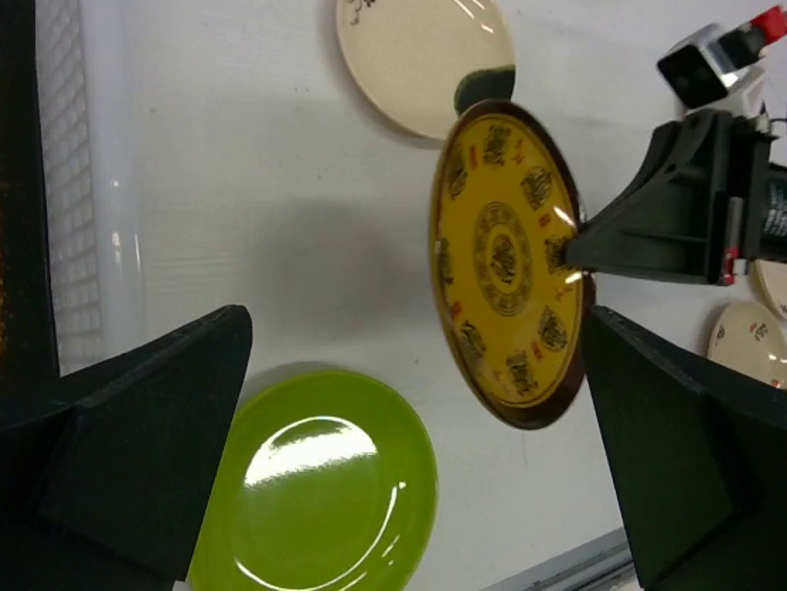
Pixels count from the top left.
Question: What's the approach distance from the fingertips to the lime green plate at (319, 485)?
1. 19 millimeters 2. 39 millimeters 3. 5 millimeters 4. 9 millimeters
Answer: 1

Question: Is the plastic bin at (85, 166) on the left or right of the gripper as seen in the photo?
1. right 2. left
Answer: 2

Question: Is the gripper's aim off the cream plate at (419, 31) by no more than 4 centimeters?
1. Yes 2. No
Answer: 2

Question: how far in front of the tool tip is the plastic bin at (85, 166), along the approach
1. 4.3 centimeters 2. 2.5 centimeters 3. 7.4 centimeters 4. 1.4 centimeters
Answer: 3

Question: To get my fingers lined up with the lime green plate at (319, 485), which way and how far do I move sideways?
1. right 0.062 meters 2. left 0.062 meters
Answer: 2

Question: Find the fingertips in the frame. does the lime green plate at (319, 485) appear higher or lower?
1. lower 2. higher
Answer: 1

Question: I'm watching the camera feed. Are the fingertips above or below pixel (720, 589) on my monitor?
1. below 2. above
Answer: 2

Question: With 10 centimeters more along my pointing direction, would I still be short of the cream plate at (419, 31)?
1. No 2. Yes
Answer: 2

